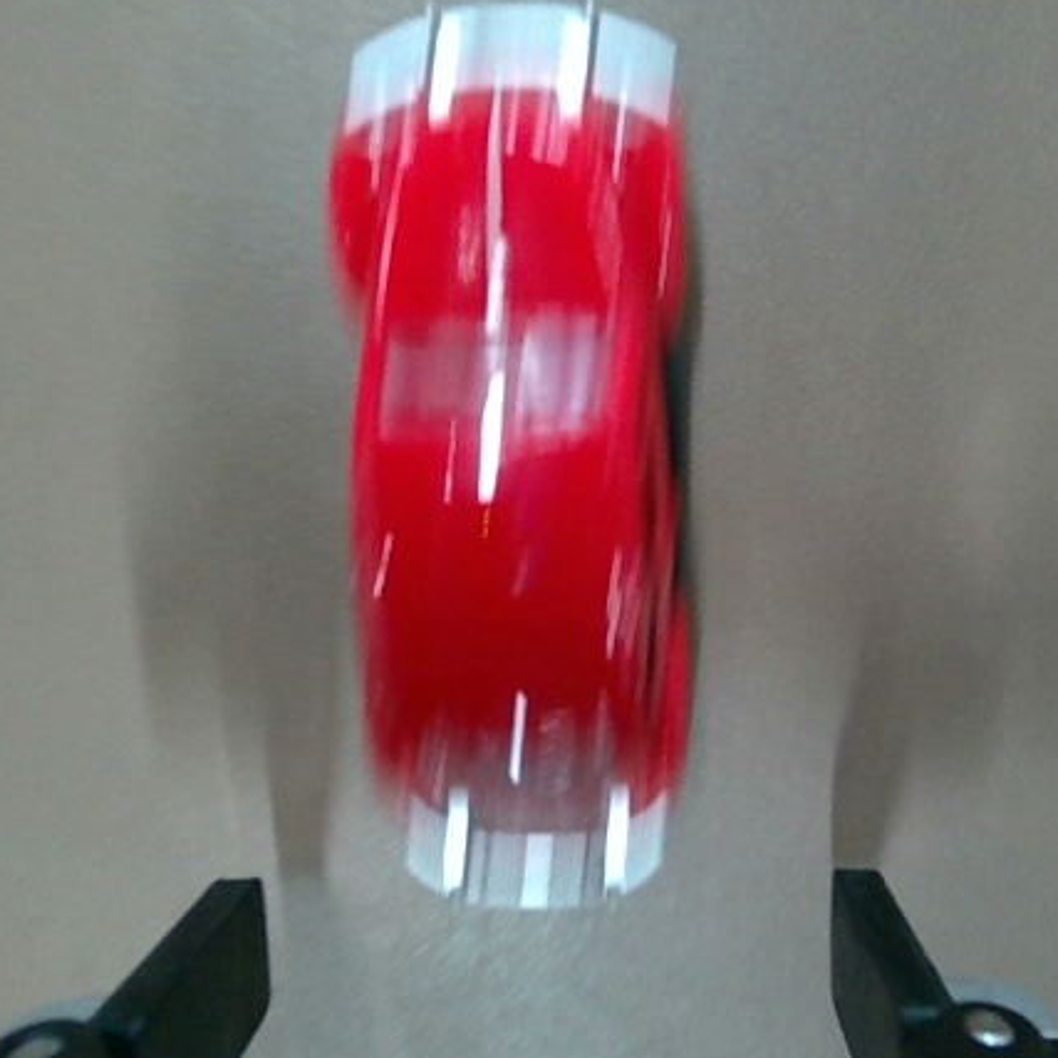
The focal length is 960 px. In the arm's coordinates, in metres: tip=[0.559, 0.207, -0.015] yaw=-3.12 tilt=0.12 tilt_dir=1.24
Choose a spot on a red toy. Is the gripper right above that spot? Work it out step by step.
Red toy: at (511, 162)
Where the gripper would land: (554, 894)
Offset right in the image ≈ 0.001 m
Offset up in the image ≈ 0.114 m
Image right, in the arm's axes = (cos(yaw), sin(yaw)) = (cos(-3.12), sin(-3.12)) = (-1.000, -0.022)
Image up, in the arm's axes = (-sin(yaw), cos(yaw)) = (0.022, -1.000)
Move = offset right · image right + offset up · image up = 0.001 · (-1.000, -0.022) + 0.114 · (0.022, -1.000) = (0.002, -0.114) m
Goal = tip + move = (0.559, 0.207) + (0.002, -0.114) = (0.561, 0.093) m
Distance to move = √(0.002² + (-0.114)²) = 0.114 m
Lined up (within 0.02 m)? 0.114 ≥ 0.02, so no
